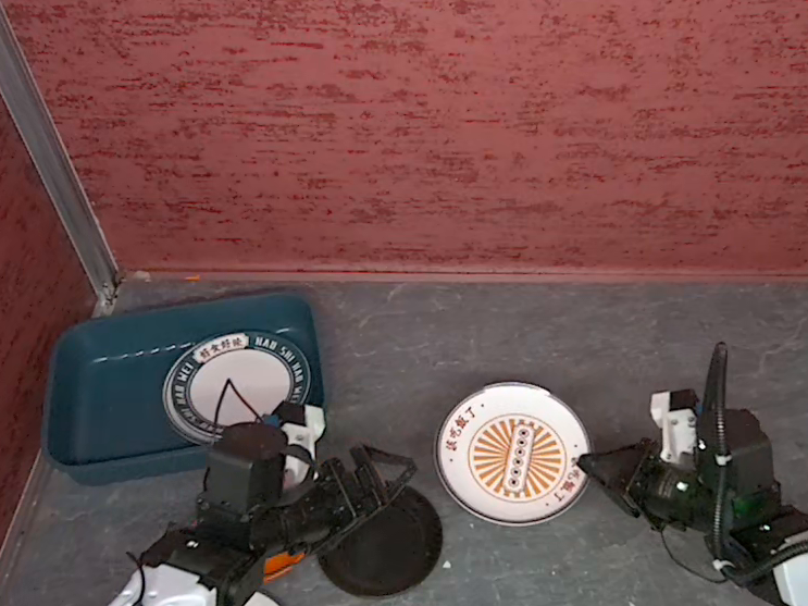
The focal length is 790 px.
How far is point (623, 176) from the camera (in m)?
1.138
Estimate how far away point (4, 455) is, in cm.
100.5
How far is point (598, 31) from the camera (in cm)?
96.1
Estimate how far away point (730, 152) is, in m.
1.102
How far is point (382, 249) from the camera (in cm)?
124.7
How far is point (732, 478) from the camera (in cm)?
70.1
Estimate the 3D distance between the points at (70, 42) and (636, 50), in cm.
70.4
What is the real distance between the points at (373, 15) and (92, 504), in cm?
69.3
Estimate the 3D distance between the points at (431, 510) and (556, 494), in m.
0.173
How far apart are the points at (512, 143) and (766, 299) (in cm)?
48.5
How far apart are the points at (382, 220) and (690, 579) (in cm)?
66.3
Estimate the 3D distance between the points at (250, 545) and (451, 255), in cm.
69.0
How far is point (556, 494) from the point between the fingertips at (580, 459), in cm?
5.0
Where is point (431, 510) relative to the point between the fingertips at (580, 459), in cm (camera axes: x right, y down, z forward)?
-17.1, 7.3, 7.5
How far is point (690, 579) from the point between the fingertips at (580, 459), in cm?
20.2
